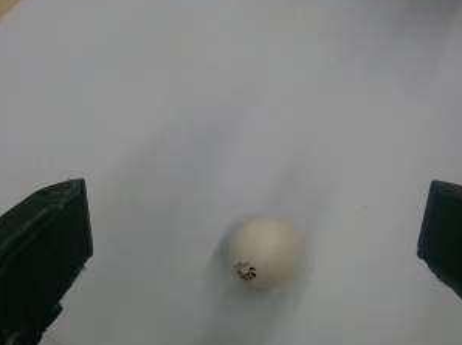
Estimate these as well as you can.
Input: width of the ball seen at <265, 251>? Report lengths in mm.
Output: approx. 42 mm
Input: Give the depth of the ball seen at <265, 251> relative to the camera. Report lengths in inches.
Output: approx. 6.9 in
